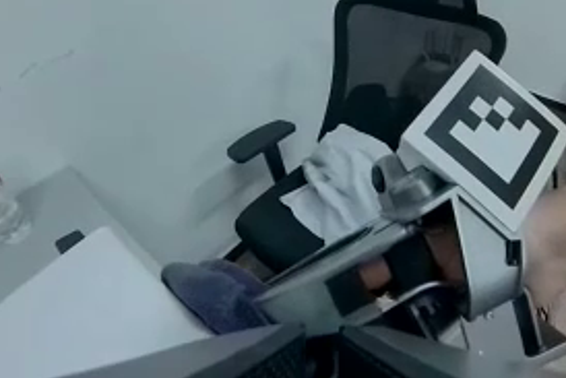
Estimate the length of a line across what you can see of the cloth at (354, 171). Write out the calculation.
Real size ~ 35.5 cm
Endpoints: (305, 227), (381, 142)
Size in the image = sqrt((381 - 305)**2 + (227 - 142)**2) = 114 px
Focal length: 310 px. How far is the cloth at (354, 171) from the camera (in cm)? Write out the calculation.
Depth = focal length * real size / size in the image = 310 * 35.5 / 114 = 96.5 cm
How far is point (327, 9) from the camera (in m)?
1.152
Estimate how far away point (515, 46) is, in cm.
261.4
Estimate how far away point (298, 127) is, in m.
1.305
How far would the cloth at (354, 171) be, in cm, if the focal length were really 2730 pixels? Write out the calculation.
Depth = focal length * real size / size in the image = 2730 * 35.5 / 114 = 850.1 cm
